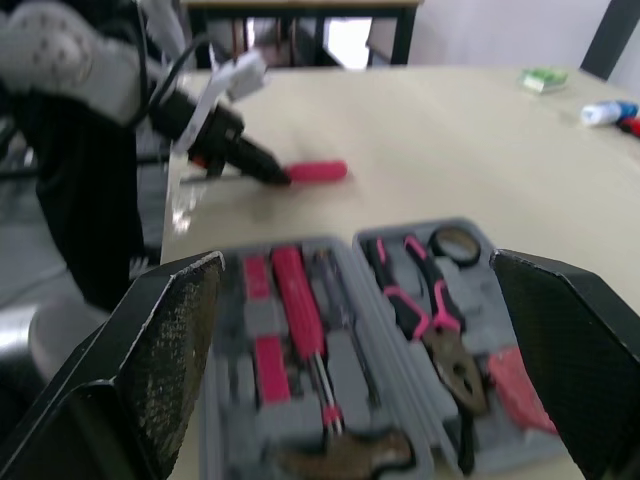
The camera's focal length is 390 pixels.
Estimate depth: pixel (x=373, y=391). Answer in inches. 9.7
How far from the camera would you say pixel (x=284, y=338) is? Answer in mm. 271
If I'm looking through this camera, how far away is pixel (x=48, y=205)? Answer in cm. 86.9
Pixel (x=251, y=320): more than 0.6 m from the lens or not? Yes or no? no
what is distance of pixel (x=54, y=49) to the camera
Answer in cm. 29.9
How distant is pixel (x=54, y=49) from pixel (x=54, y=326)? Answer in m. 0.236
